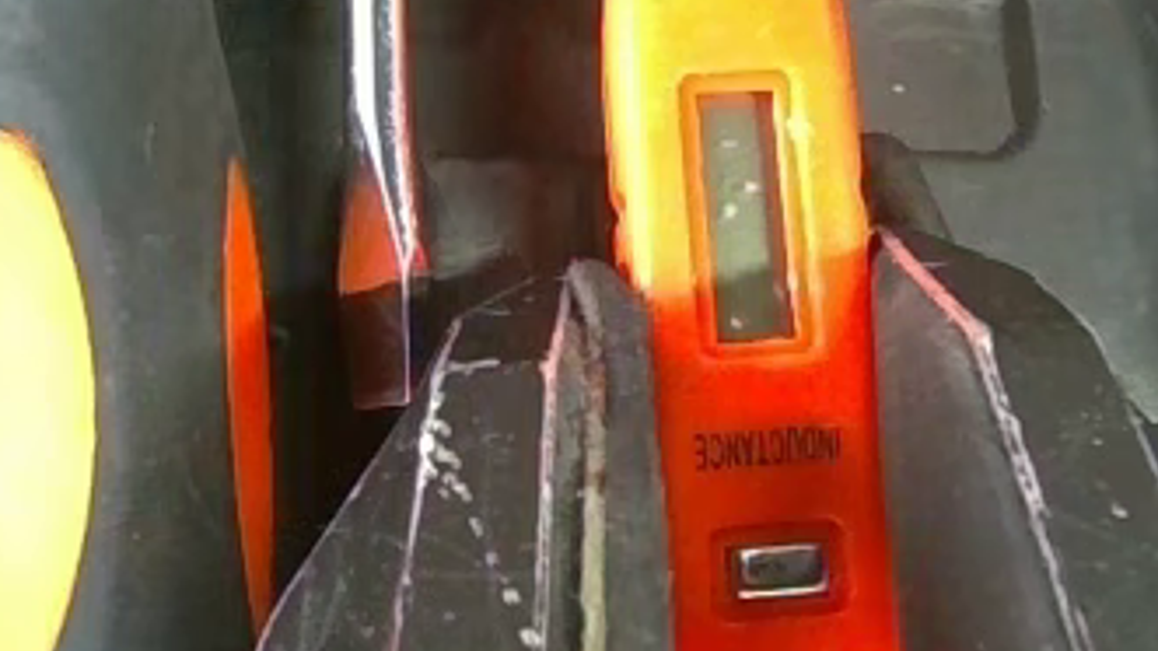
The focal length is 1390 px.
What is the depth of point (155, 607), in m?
0.08
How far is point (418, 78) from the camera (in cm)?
11.2
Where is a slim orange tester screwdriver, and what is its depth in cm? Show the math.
Pixel: (718, 145)
Opposite edges: (613, 167), (857, 144)
Apparent span = sqrt((857 - 613)^2 + (167 - 144)^2) = 245 px
Real span: about 1.6 cm
Distance = focal length * real span / apparent span = 1390 * 1.6 / 245 = 9.1 cm
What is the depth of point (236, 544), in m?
0.09
